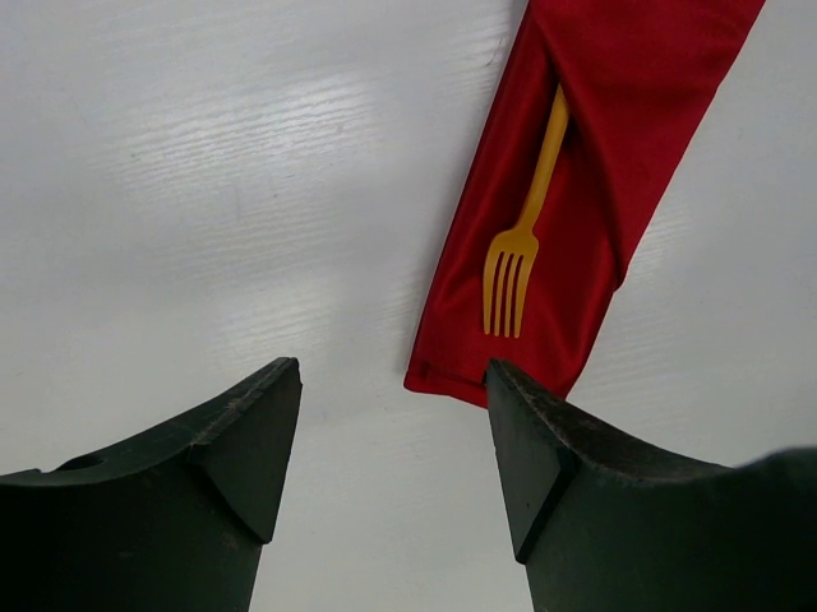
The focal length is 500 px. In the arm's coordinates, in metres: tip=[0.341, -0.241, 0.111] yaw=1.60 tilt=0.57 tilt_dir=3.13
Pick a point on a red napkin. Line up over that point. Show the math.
Red napkin: pixel (640, 66)
Spot straight below the gripper: (394, 283)
Error right in the image: about 0.097 m
Error up in the image: about 0.092 m
Image right, in the arm's axes = (cos(yaw), sin(yaw)) = (cos(1.60), sin(1.60)) = (-0.029, 1.000)
Image up, in the arm's axes = (-sin(yaw), cos(yaw)) = (-1.000, -0.029)
Move = error right * image right + error up * image up = 0.097 * (-0.029, 1.000) + 0.092 * (-1.000, -0.029) = (-0.095, 0.094) m
Target = tip + move = (0.341, -0.241) + (-0.095, 0.094) = (0.246, -0.147) m
Length of the move = sqrt((-0.095)^2 + 0.094^2) = 0.134 m
Lined up already (within 0.02 m)? 0.134 >= 0.02, so no
